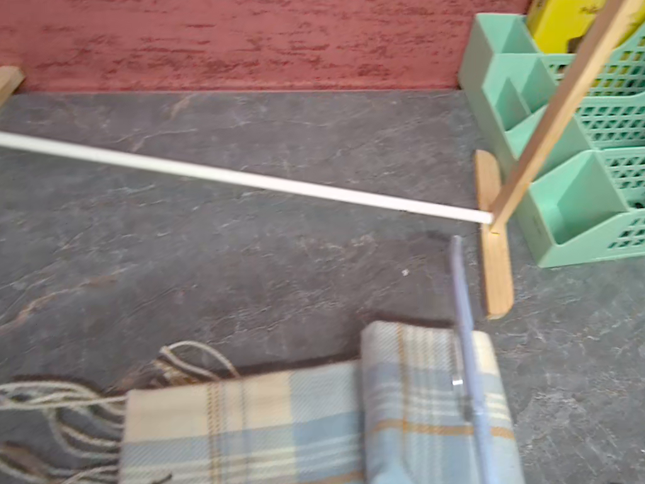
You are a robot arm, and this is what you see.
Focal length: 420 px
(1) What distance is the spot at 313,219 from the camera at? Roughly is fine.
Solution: around 0.48 m
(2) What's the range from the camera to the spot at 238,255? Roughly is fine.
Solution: around 0.45 m
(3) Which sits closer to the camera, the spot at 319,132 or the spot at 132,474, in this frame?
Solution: the spot at 132,474
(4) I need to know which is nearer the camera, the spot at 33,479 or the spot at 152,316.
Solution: the spot at 33,479
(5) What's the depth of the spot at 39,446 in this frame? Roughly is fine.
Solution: around 0.36 m
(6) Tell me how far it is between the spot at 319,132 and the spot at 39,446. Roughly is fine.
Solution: around 0.40 m
